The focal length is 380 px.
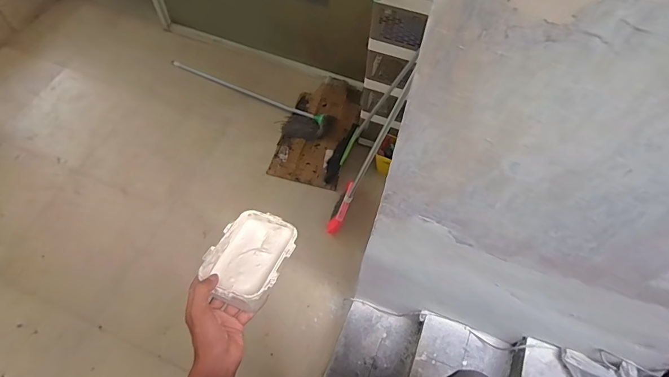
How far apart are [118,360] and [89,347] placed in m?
0.137

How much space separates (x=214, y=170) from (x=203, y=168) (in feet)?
0.217

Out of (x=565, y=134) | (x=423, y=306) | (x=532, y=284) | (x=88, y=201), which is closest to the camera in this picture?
(x=565, y=134)

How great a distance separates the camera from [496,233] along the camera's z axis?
0.791 meters

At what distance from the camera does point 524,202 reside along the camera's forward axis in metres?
0.677

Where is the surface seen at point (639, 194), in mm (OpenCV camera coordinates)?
(455, 9, 565)

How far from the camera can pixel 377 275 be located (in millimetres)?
1390

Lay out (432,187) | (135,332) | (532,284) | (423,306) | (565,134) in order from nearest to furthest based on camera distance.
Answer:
(565,134) → (432,187) → (532,284) → (423,306) → (135,332)

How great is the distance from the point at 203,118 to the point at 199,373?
2067 mm

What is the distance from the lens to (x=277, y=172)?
2095 millimetres

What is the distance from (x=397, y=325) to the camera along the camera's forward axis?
1.501 m

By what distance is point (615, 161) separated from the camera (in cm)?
52.6

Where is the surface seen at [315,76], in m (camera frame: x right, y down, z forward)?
(-0.118, -0.679, 2.303)

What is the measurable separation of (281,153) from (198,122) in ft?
1.898

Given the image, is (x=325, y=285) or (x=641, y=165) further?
(x=325, y=285)

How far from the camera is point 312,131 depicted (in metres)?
2.181

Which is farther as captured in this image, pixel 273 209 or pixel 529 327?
pixel 273 209

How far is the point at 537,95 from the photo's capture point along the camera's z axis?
0.486m

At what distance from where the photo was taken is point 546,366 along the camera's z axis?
3.746 ft

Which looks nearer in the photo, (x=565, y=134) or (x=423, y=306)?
(x=565, y=134)

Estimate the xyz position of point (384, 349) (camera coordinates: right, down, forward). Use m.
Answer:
(0.193, 0.614, 1.449)

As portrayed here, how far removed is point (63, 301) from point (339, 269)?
1.249 metres

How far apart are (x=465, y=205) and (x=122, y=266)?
5.374ft
